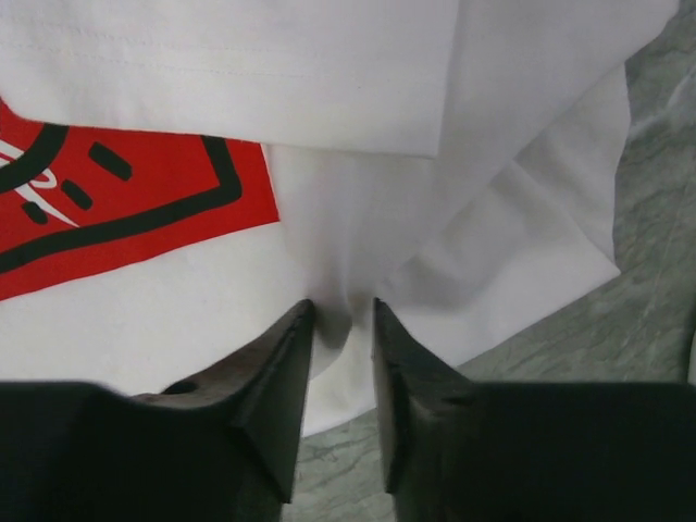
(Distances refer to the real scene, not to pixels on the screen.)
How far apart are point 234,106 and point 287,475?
0.10m

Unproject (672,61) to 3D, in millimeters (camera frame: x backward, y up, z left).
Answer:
(-152, 71, -113)

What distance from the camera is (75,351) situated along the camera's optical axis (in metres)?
0.17

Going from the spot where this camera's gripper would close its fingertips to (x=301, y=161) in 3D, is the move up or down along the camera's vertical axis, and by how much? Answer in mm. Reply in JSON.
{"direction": "up", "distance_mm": 51}

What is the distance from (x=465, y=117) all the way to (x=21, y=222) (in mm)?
156

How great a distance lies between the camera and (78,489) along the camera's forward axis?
32 mm

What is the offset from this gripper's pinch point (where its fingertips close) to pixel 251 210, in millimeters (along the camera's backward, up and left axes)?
(-3, 36, 32)

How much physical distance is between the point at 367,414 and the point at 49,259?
14.8 cm

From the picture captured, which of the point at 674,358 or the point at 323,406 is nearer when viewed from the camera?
the point at 323,406

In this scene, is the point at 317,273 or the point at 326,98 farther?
the point at 317,273

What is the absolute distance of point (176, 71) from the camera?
127 millimetres

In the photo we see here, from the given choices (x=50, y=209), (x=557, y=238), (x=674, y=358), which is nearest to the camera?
(x=50, y=209)

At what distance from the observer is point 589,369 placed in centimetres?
21.1

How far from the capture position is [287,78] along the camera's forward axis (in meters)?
0.13

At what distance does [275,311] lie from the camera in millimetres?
168

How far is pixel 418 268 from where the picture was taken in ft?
0.53

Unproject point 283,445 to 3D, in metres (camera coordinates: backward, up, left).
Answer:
(-0.094, -0.041, 0.016)

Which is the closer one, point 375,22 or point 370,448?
point 375,22

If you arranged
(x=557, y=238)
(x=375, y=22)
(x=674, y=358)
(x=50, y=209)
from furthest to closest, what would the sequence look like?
(x=674, y=358)
(x=557, y=238)
(x=50, y=209)
(x=375, y=22)

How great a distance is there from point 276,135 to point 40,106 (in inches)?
2.82

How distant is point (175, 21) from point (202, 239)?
0.07m

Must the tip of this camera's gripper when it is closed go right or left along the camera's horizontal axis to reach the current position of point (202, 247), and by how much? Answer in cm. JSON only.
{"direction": "left", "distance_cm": 5.2}

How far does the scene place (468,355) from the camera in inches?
7.40

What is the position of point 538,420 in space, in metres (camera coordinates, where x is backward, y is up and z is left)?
(-0.032, -0.012, -0.014)

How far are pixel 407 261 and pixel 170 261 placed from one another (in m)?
0.09

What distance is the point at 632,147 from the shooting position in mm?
164

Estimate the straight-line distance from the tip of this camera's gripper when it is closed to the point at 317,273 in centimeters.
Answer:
1.7
